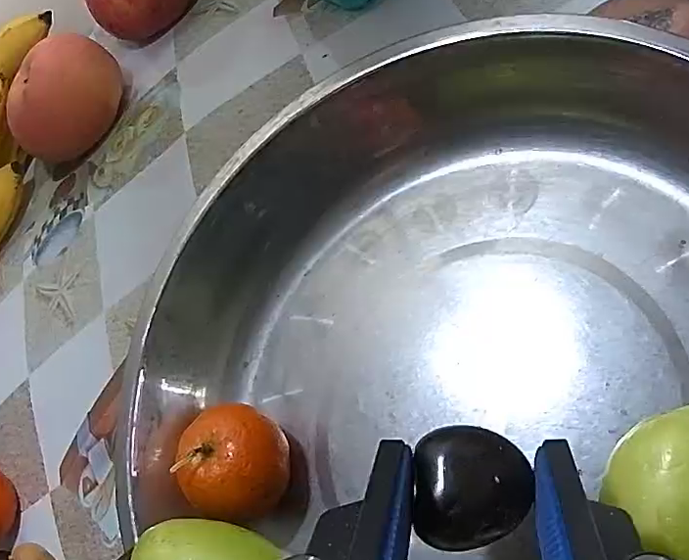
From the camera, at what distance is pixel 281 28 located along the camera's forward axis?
0.275 meters

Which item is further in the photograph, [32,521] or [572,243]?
[32,521]

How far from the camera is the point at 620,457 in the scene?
0.379ft

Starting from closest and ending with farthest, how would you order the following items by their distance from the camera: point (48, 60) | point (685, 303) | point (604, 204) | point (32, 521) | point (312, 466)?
point (685, 303)
point (604, 204)
point (312, 466)
point (32, 521)
point (48, 60)

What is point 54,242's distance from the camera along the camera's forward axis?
309 millimetres

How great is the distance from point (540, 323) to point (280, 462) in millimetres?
88

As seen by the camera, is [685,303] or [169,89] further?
[169,89]

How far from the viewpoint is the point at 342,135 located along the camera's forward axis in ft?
0.647

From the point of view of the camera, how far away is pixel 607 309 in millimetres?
156

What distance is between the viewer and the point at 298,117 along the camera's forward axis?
195 millimetres

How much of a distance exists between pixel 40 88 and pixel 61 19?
0.144 metres

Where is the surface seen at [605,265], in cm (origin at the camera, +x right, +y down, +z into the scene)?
(7.4, -0.4, 16.0)

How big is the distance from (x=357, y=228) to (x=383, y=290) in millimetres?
25

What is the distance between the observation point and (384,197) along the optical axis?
203 millimetres

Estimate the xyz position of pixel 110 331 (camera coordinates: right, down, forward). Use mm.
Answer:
(-108, 22, 258)

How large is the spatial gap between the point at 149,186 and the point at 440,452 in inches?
8.41

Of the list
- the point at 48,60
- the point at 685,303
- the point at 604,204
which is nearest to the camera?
the point at 685,303

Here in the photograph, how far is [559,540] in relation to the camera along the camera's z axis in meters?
0.083

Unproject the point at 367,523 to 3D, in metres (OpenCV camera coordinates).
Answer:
(0.003, 0.039, 0.091)

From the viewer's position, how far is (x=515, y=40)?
0.542ft

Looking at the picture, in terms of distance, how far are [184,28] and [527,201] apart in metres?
0.248

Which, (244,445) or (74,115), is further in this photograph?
(74,115)

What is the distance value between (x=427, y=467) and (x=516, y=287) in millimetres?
74
